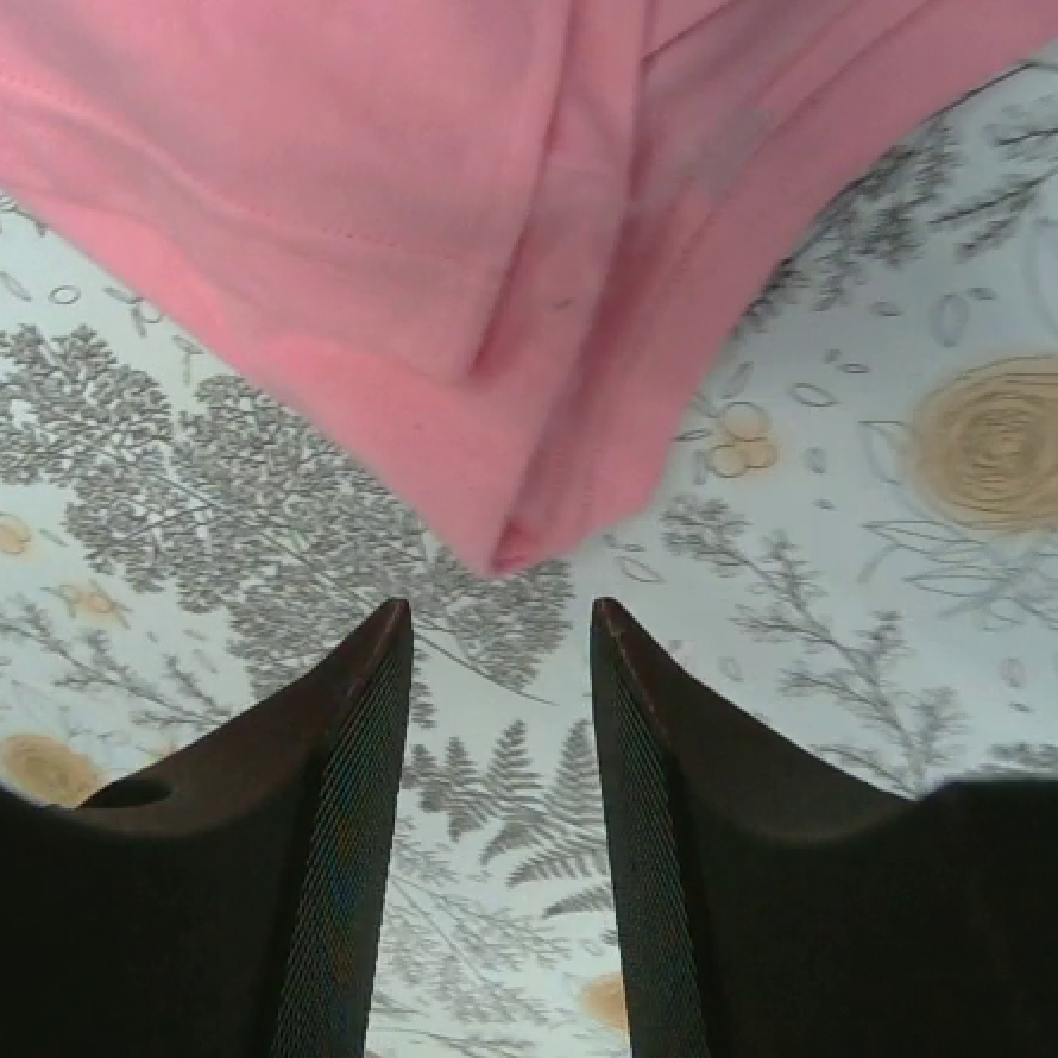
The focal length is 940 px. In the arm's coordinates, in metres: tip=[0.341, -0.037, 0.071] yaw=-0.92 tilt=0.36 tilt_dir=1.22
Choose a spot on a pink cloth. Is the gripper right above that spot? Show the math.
Pink cloth: at (467, 177)
Where the gripper would land: (554, 446)
Error right in the image ~ -0.016 m
Error up in the image ~ 0.056 m
Image right, in the arm's axes = (cos(yaw), sin(yaw)) = (cos(-0.92), sin(-0.92)) = (0.606, -0.796)
Image up, in the arm's axes = (-sin(yaw), cos(yaw)) = (0.796, 0.606)
Move = error right * image right + error up * image up = -0.016 * (0.606, -0.796) + 0.056 * (0.796, 0.606) = (0.035, 0.047) m
Target = tip + move = (0.341, -0.037) + (0.035, 0.047) = (0.376, 0.010) m
Length of the move = sqrt(0.035**2 + 0.047**2) = 0.059 m
Lined up (within 0.02 m)? 0.059 >= 0.02, so no
